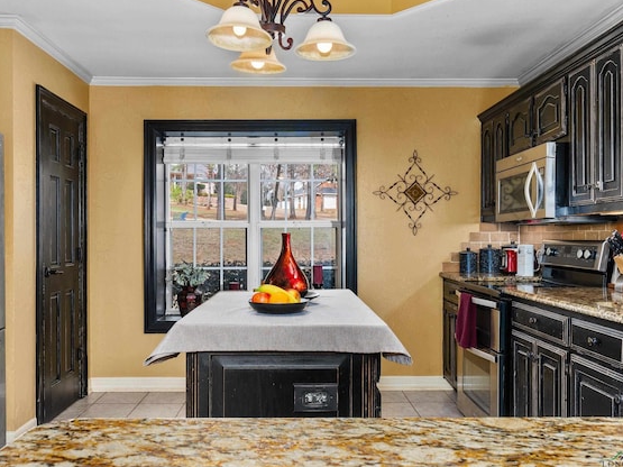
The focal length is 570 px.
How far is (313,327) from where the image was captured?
211cm

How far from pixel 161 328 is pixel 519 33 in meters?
3.37

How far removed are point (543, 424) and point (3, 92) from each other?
135 inches

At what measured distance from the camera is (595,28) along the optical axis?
3480 millimetres

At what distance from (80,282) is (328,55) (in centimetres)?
298

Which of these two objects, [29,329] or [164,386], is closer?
[29,329]

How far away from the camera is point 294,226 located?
195 inches

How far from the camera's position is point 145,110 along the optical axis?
15.2ft

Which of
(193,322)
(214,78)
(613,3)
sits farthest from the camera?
(214,78)

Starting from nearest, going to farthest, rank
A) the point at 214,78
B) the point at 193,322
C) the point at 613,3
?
the point at 193,322 < the point at 613,3 < the point at 214,78

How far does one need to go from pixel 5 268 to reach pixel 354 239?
2545 mm

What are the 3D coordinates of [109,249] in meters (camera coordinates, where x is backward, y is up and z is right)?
(-4.61, -0.13, -1.64)

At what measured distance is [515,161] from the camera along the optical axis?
3.94 metres

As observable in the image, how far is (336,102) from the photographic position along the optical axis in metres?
4.71

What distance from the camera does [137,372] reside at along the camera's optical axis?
4.65 meters

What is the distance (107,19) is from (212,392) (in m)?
2.37

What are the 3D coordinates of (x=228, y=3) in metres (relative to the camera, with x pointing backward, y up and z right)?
(-3.26, 1.31, -0.47)

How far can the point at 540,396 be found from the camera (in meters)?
3.02

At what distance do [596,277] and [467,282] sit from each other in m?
0.82

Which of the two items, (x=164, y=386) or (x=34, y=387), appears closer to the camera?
(x=34, y=387)

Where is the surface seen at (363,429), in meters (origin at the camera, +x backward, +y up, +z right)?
(-0.85, -0.29, 0.08)

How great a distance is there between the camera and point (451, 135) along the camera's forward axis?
4.73 m

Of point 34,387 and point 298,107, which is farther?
point 298,107
